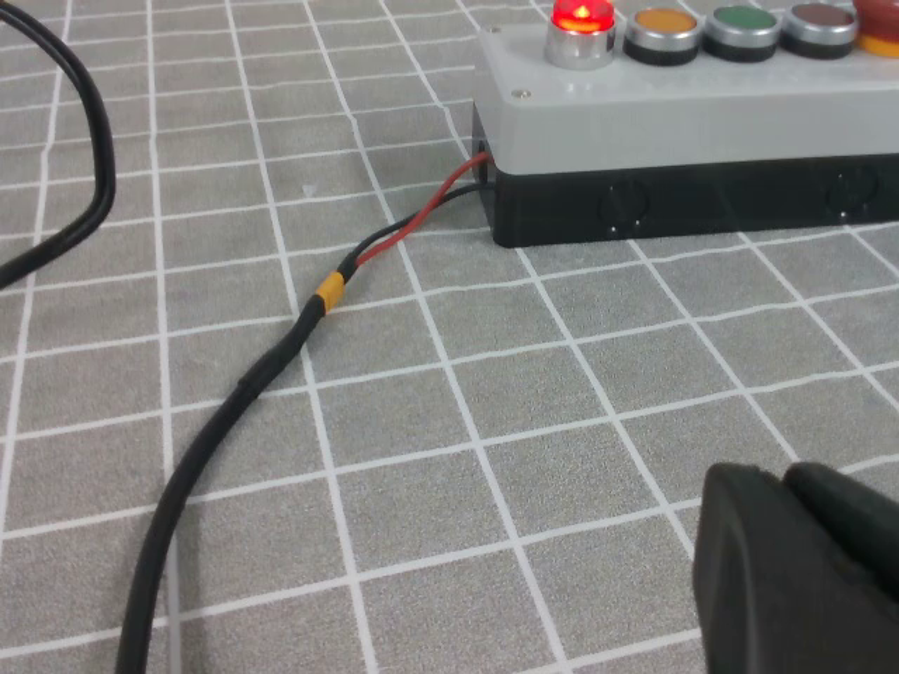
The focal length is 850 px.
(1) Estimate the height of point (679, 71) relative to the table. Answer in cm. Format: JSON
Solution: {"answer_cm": 6.7}
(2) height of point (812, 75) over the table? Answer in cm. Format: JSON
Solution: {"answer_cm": 6.5}
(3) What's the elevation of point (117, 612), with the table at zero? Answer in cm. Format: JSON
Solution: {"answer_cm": 0.0}
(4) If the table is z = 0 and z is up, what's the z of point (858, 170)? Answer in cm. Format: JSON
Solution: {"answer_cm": 2.7}
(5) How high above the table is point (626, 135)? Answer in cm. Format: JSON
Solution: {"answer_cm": 5.0}
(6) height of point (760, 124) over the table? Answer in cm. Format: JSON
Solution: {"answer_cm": 5.1}
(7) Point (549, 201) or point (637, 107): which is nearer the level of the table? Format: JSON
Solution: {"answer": "point (549, 201)"}
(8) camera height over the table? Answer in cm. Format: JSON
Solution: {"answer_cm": 21.4}
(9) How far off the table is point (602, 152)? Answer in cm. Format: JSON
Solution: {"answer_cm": 4.3}
